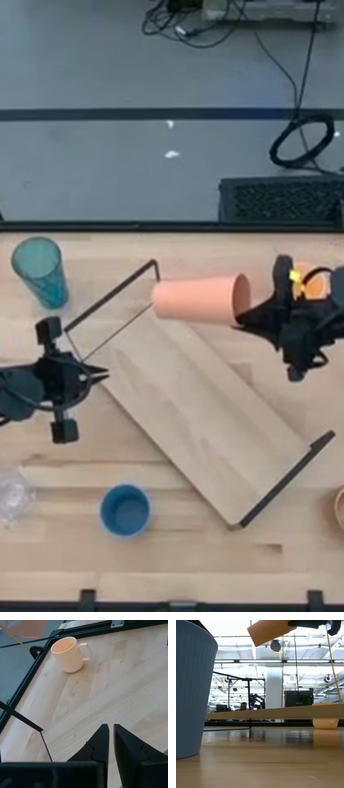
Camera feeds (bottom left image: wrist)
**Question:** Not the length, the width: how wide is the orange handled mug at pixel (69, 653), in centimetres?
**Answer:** 10.5 cm.

